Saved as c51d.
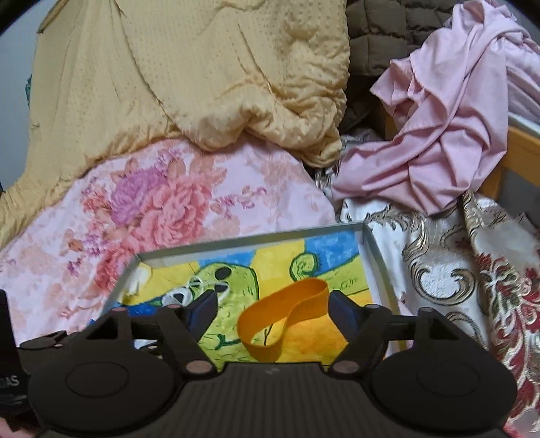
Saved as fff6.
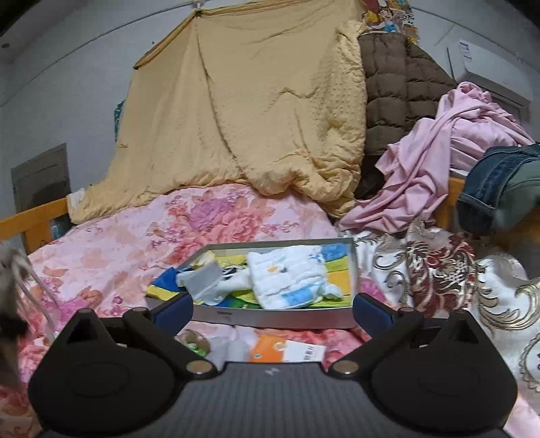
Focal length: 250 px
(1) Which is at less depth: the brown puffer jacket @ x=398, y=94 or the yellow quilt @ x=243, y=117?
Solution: the brown puffer jacket
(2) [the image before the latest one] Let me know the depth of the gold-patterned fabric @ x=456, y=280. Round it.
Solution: 19 cm
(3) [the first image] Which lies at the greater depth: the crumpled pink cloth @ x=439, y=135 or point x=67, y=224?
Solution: point x=67, y=224
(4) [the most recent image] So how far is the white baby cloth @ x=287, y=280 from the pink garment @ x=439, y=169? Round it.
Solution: 38 cm
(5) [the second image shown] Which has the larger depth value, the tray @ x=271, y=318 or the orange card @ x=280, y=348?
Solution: the tray
